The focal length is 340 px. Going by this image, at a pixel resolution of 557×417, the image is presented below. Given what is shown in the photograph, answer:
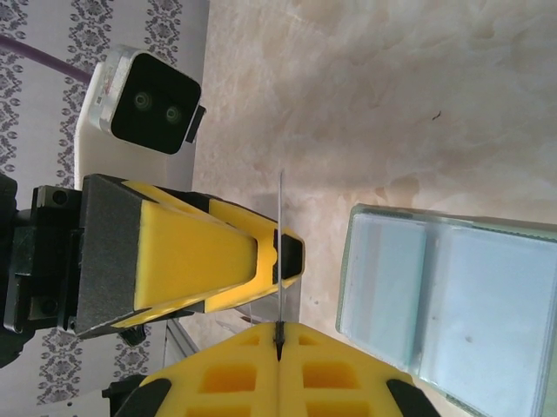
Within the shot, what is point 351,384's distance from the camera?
69 millimetres

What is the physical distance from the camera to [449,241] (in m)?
0.20

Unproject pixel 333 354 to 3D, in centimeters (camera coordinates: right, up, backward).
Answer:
(1.2, -3.0, -7.3)

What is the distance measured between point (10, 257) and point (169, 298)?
8.6 centimetres

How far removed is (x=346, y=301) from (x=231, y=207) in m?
0.15

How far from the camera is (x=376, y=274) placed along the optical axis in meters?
0.24

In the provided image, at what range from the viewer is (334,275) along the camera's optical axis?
0.30 metres

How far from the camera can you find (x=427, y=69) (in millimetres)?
229

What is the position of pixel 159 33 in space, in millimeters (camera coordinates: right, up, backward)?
(-252, 380, -720)

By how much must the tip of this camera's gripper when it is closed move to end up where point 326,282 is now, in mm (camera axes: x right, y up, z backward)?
(42, -27, -211)

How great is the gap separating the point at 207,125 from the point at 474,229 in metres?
0.53

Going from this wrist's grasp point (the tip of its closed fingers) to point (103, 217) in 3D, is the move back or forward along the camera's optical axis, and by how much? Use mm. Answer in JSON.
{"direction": "forward", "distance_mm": 28}

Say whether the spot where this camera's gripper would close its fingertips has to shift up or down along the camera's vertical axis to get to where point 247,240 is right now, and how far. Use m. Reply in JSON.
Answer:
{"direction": "up", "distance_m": 0.026}

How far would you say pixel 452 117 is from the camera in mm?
211

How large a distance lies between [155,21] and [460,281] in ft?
2.54

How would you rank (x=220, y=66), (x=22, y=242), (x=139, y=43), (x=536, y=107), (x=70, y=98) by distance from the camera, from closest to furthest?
(x=22, y=242) < (x=536, y=107) < (x=220, y=66) < (x=70, y=98) < (x=139, y=43)

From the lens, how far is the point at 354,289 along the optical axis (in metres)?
0.26

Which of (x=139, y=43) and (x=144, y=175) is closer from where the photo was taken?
(x=144, y=175)

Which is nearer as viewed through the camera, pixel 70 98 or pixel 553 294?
pixel 553 294

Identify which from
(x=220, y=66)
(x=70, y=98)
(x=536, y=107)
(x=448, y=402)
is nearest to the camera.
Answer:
(x=536, y=107)

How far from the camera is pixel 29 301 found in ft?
0.45

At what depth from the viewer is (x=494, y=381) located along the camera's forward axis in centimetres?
17.4

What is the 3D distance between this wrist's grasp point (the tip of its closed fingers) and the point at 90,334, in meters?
0.08

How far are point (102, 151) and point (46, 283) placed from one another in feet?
0.22

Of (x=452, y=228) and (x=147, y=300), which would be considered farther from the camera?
(x=452, y=228)

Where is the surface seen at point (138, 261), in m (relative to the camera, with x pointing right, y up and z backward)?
(-0.045, -0.016, -0.109)

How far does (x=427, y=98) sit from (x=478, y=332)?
14.8 cm
